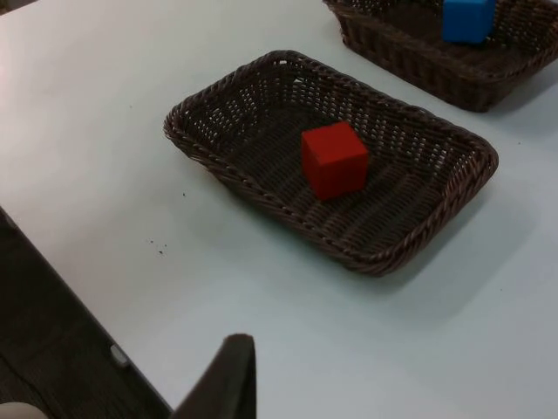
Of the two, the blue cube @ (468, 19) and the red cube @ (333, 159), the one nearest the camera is the red cube.
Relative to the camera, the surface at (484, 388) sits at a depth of 404 millimetres.
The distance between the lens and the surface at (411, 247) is 421 millimetres.
